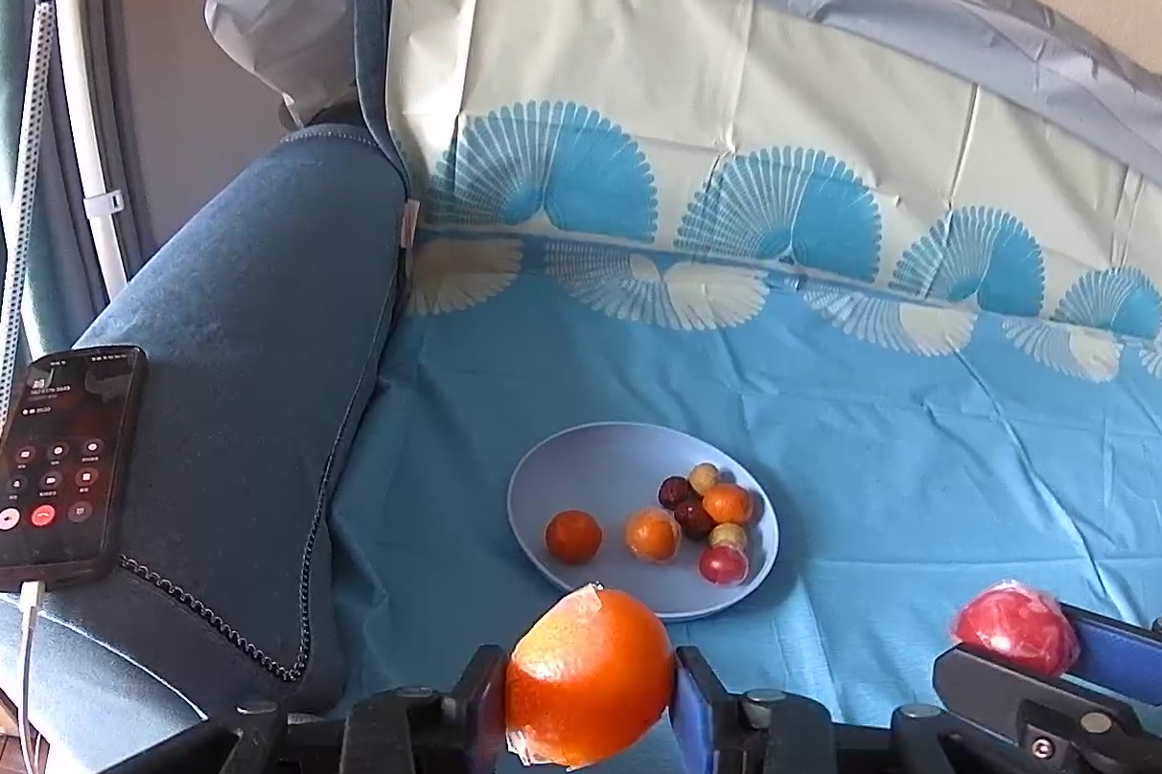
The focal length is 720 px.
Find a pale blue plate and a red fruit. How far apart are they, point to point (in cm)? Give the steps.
Pale blue plate: pixel (604, 470), depth ≈ 55.6 cm
Red fruit: pixel (1014, 622), depth ≈ 15.1 cm
Difference in the image plane ≈ 10.5 cm
Depth difference = 55.6 − 15.1 = 40.5 cm
Distance = √(difference in the image plane² + depth difference²) = √(10.5² + 40.5²) = 41.8 cm
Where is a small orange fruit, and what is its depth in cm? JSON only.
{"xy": [593, 673], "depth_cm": 12.7}
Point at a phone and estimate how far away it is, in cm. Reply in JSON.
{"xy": [50, 505], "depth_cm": 25.1}
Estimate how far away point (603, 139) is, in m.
0.733
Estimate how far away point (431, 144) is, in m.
0.715
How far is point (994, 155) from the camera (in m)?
0.760
